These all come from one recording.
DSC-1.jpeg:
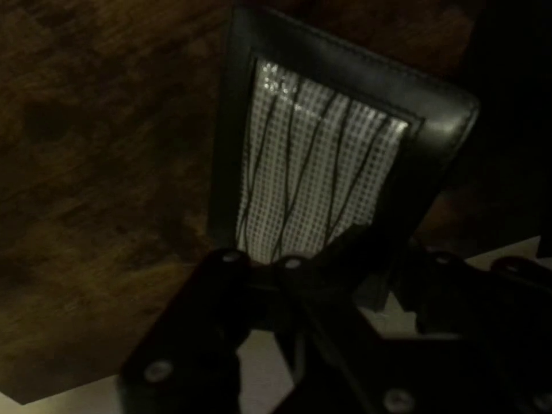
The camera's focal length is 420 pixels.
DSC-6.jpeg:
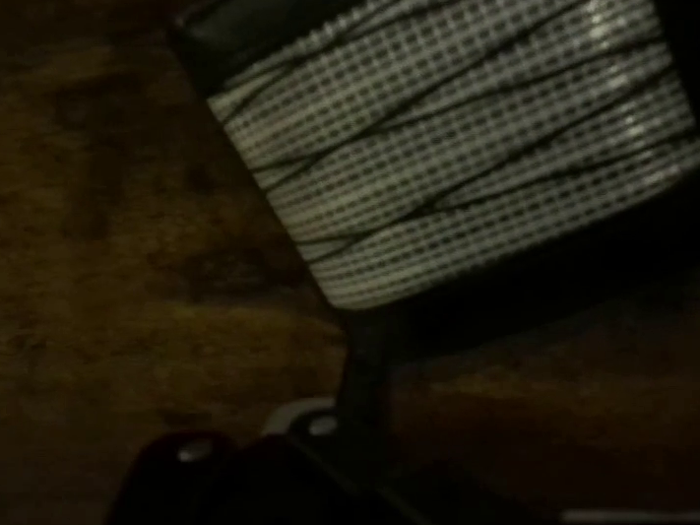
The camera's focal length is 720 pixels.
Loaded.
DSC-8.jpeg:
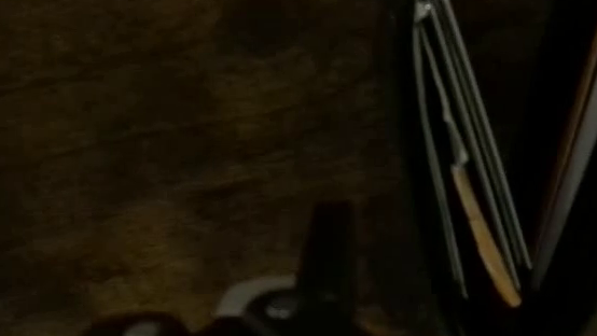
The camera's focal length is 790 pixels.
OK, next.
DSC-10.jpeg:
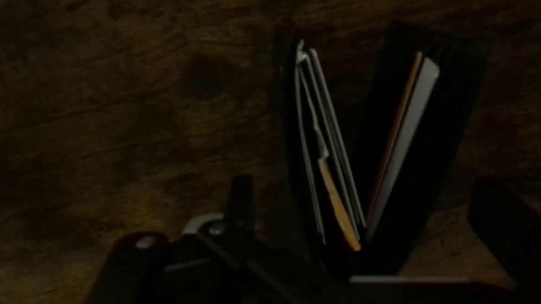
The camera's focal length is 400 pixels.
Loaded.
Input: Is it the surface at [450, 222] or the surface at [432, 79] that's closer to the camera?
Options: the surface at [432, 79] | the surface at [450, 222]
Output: the surface at [432, 79]
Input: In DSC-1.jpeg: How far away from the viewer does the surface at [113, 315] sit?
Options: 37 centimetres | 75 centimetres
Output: 37 centimetres
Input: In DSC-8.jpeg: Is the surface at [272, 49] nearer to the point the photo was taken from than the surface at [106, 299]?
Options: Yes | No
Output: Yes
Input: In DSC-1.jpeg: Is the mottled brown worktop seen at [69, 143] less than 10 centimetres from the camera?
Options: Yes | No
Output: No
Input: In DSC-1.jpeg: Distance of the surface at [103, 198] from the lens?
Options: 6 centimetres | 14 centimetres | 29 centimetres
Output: 29 centimetres
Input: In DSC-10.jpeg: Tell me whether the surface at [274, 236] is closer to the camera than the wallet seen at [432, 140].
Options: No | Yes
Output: No
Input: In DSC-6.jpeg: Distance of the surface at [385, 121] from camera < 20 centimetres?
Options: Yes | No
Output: Yes
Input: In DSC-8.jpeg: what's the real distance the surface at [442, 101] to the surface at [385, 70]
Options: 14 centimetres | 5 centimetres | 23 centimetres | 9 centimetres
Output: 9 centimetres
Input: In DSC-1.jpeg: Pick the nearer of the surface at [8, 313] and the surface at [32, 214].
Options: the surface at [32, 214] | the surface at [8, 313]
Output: the surface at [32, 214]
